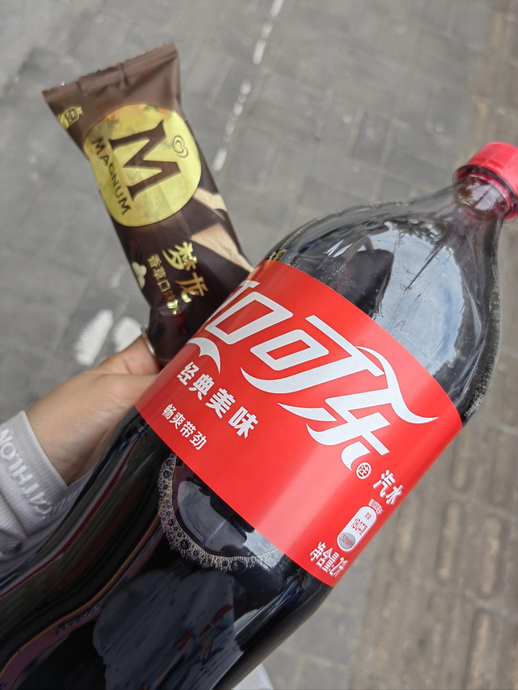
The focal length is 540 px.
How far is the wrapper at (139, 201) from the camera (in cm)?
27.7
